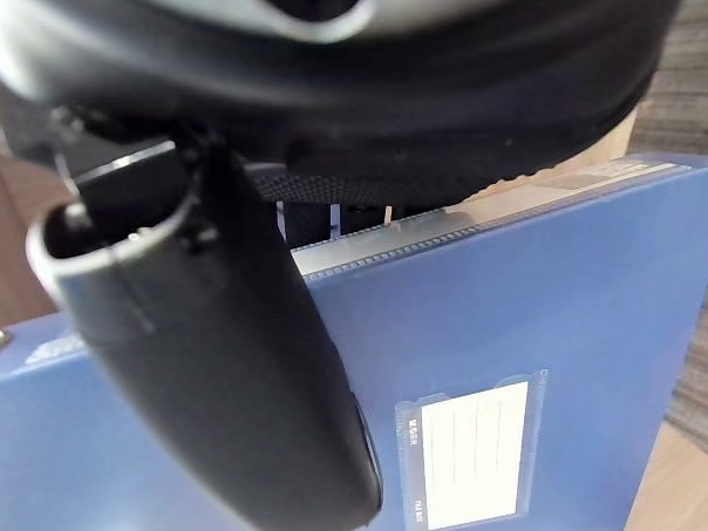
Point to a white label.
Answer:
[474,450]

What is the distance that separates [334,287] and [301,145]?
0.034 metres

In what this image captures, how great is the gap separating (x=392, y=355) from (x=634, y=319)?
80 mm

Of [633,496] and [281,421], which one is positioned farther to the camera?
[633,496]

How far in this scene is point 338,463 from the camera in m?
0.078

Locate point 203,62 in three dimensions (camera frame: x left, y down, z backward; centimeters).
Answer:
(2.1, -2.8, -5.0)

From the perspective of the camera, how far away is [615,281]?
4.07 inches

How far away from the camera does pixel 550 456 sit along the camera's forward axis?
0.139 metres

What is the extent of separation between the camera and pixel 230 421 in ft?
0.210

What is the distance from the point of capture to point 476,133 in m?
0.068

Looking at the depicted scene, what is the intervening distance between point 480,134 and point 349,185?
1.12 inches

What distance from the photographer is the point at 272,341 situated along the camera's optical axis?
6.2 cm

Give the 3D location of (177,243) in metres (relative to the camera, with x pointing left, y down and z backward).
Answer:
(0.025, -0.003, -0.050)

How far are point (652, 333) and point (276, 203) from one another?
127 mm

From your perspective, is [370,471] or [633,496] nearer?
[370,471]

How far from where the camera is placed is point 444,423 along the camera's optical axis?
0.381 feet

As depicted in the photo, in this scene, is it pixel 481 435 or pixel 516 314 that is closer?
pixel 516 314

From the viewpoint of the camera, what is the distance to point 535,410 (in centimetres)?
12.3
